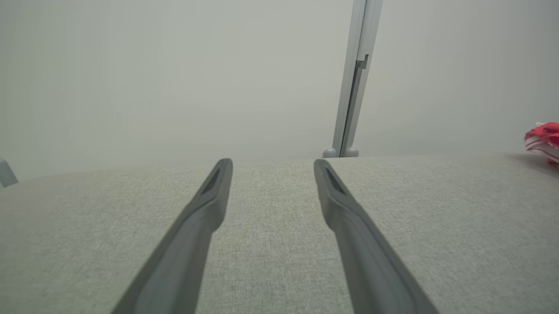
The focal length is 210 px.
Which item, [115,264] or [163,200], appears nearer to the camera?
[115,264]

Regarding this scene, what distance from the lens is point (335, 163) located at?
326 millimetres

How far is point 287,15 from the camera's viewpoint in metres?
0.488

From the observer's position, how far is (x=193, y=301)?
60 millimetres

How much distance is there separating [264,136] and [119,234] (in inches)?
17.85

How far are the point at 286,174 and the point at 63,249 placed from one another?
0.236 m

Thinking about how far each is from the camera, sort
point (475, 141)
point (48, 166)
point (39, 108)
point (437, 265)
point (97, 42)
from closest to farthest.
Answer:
point (437, 265), point (97, 42), point (39, 108), point (48, 166), point (475, 141)

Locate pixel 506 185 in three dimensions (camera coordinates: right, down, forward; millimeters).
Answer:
(296, 48, 263)

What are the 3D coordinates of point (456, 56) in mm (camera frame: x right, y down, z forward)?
(482, -253, 563)

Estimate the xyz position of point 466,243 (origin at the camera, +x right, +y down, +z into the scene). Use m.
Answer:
(0.164, 0.083, 0.180)

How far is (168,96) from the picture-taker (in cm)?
54.3

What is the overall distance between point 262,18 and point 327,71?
201 mm

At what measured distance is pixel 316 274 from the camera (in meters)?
0.156

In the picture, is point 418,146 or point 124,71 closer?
point 124,71

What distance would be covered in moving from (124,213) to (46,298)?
3.53 inches

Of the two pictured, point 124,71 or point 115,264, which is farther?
point 124,71

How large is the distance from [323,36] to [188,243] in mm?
560

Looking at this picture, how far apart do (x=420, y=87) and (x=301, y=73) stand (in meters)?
0.347

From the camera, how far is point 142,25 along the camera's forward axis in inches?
18.48

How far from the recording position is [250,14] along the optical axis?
480mm

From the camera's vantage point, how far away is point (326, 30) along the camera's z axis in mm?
510

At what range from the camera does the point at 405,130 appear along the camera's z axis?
65.7 centimetres

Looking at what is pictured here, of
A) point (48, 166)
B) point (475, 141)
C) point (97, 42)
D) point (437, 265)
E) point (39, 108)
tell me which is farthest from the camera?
point (475, 141)
